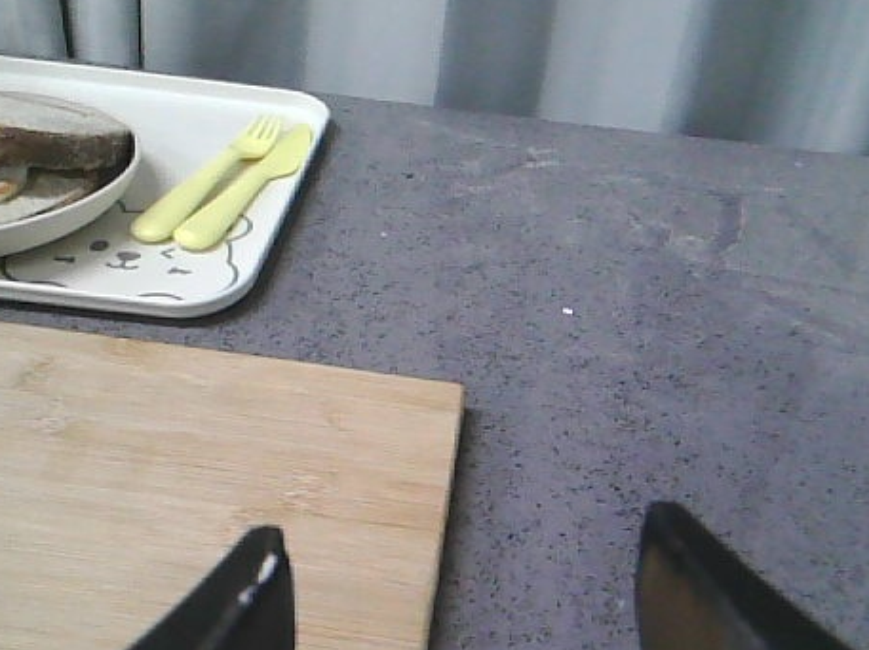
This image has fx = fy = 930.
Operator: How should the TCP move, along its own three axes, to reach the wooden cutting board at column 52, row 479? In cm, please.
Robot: Move 14.8 centimeters to the left, 9.8 centimeters down and 19.8 centimeters forward.
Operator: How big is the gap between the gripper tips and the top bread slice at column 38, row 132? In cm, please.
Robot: 42.2 centimeters in a straight line.
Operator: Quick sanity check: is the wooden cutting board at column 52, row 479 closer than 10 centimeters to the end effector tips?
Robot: No.
